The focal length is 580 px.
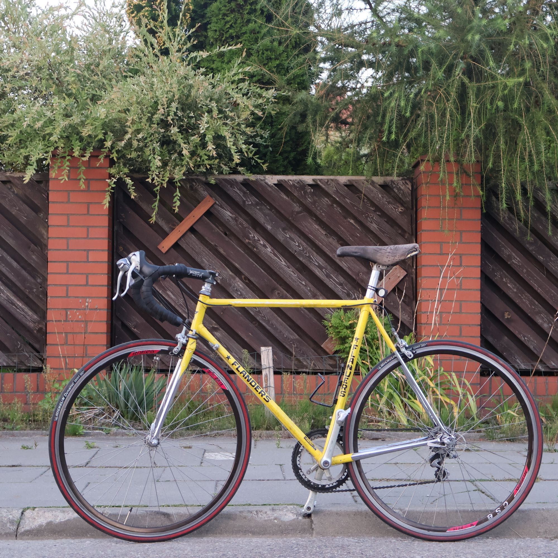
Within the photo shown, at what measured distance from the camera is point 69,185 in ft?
15.4

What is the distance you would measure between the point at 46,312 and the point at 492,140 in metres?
3.84

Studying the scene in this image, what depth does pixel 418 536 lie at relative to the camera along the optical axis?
2547 millimetres

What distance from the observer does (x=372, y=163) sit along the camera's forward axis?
4922mm

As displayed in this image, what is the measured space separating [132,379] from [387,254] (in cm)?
148

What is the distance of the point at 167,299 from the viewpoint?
486 cm

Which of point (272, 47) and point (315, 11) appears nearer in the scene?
point (315, 11)

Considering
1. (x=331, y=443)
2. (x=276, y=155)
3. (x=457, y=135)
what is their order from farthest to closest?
(x=276, y=155) → (x=457, y=135) → (x=331, y=443)

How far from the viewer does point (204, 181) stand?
191 inches

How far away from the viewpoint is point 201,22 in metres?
6.57

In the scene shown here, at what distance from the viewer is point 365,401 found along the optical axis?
8.58 ft

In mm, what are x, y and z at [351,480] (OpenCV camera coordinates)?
(326, 904, 2580)

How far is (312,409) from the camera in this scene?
446 cm

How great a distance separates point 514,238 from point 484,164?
749 mm

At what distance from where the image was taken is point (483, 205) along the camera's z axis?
15.7 ft

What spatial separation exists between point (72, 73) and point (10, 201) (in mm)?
1180

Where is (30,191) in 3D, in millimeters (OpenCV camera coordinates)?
(-2083, -734, 4828)

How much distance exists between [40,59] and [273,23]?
2023 millimetres

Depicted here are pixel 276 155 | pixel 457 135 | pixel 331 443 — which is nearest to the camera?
pixel 331 443

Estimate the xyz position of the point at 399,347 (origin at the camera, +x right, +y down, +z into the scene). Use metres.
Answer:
(0.56, 0.32, 2.65)

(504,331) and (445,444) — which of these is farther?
(504,331)

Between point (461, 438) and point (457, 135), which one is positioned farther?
point (457, 135)

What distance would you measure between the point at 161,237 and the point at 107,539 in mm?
2726
